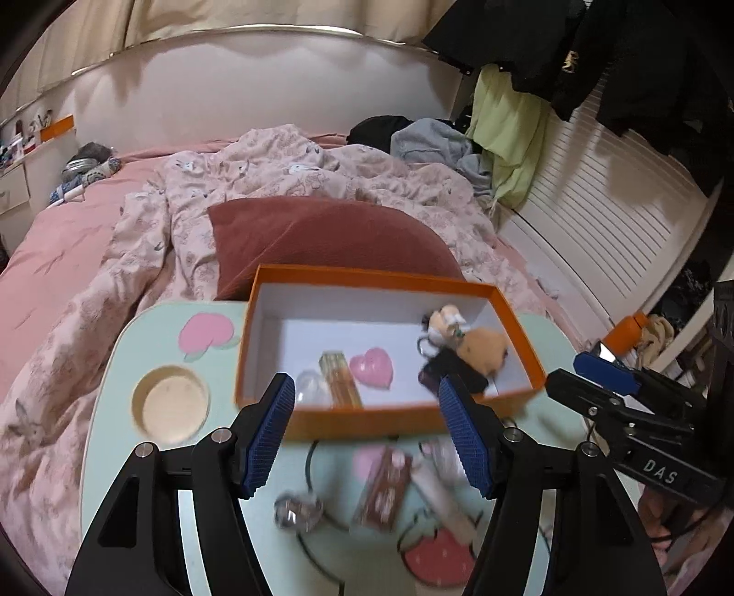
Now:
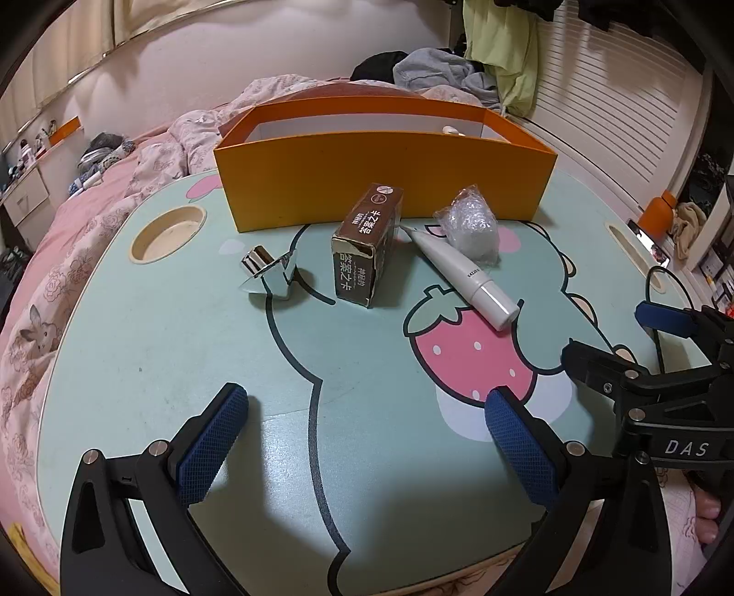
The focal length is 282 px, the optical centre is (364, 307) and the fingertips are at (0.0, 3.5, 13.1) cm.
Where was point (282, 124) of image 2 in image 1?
[287, 290]
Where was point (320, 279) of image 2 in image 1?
[335, 502]
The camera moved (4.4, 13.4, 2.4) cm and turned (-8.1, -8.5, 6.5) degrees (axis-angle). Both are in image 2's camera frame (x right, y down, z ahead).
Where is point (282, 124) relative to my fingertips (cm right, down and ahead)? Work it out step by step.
Match in image 1: (287, 290)
Lens distortion: too large to triangulate
Depth by eye ~ 22.6 cm
Right of the camera ~ -8.0 cm
Down from the camera ~ -18.0 cm
From the fingertips = (right, down, depth) - fingertips = (-8.0, -18.0, 22.6) - (0.0, 3.5, 13.1) = (-8.0, -21.5, 9.5) cm
Between the fingers? no
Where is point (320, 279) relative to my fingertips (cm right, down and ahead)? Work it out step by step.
Match in image 1: (335, 502)
Lens distortion: too large to triangulate
Depth by eye ~ 15.7 cm
Right of the camera = (x - centre x) * depth / focal length = (320 - 364) * 15.7 / 282 = -2.4 cm
Down from the camera = (y - centre y) * depth / focal length = (279 - 307) * 15.7 / 282 = -1.6 cm
From the fingertips = (right, down, depth) - fingertips = (-2.4, -1.6, 15.7) - (0.0, 3.5, 13.1) = (-2.4, -5.1, 2.6) cm
Between the fingers? no
